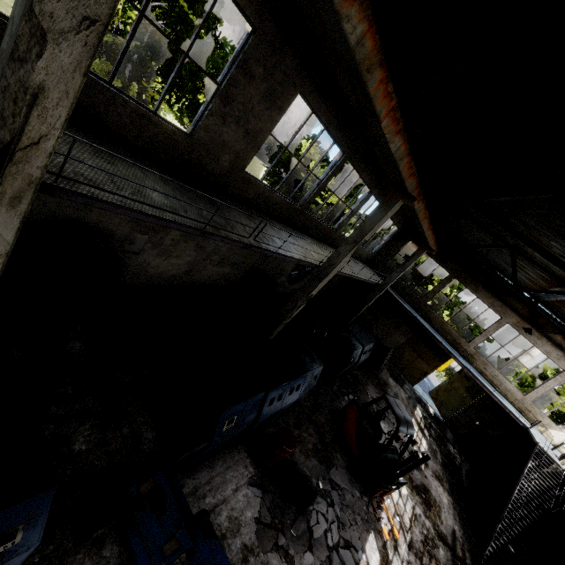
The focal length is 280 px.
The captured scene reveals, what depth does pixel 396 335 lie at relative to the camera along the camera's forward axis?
21.5 m

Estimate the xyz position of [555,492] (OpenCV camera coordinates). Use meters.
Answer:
(11.96, 9.18, 12.37)

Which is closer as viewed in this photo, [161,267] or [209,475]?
[209,475]

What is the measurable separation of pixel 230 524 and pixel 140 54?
1859 centimetres

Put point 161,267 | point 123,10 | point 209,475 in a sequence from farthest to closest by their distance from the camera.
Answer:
point 123,10
point 161,267
point 209,475

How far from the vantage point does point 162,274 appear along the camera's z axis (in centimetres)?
959

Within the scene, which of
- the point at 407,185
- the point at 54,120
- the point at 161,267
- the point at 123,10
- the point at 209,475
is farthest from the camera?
the point at 123,10

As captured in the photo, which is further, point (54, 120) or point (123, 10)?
point (123, 10)

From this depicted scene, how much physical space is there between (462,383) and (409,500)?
13040 mm

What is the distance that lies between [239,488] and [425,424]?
14810mm

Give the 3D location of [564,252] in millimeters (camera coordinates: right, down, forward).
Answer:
(9275, -972, 9289)

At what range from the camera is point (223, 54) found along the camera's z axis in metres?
17.9

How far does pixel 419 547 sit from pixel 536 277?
1284 cm

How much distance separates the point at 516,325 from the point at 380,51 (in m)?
20.0

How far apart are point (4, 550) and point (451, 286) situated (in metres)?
46.4

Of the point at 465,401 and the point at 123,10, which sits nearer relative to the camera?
the point at 123,10

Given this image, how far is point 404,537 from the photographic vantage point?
8977 mm

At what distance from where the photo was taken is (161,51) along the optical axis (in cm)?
1260

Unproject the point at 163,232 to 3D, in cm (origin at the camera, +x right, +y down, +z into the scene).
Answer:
(-350, -147, 832)

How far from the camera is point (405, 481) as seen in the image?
9.31 meters

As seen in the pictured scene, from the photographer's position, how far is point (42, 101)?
256cm

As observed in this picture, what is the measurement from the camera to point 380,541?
8.21 meters

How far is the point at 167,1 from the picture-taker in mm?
13039
